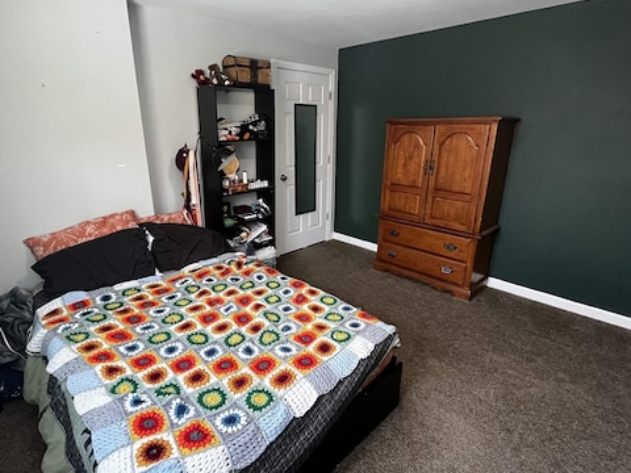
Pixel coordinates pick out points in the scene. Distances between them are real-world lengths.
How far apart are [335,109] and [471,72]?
5.01 ft

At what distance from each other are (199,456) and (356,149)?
11.7 ft

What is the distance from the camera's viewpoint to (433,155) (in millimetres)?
2944

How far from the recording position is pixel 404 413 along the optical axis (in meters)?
1.87

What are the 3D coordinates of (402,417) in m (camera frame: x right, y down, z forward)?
(0.46, 0.96, 1.85)

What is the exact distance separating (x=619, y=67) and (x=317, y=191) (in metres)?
2.79

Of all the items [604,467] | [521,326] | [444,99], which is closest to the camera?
[604,467]

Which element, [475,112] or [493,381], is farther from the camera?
[475,112]

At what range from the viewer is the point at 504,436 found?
1765 millimetres

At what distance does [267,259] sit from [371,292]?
1.02m

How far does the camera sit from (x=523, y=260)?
122 inches

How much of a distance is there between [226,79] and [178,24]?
0.54 meters

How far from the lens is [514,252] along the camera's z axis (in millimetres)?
3146

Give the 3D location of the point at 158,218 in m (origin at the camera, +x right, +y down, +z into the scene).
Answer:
(-1.24, -0.15, 2.52)

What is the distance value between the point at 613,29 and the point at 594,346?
222 cm

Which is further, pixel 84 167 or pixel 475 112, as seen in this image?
pixel 475 112

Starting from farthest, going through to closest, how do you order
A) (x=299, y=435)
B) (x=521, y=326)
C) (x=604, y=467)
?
(x=521, y=326) > (x=604, y=467) > (x=299, y=435)

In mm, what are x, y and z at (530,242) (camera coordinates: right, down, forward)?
(1863, 39, 3046)

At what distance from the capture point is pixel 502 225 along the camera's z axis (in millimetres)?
3162

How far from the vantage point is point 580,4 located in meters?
2.48

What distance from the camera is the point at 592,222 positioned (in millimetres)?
2738

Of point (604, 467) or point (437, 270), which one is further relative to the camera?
point (437, 270)

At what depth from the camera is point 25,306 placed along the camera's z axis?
75.8 inches
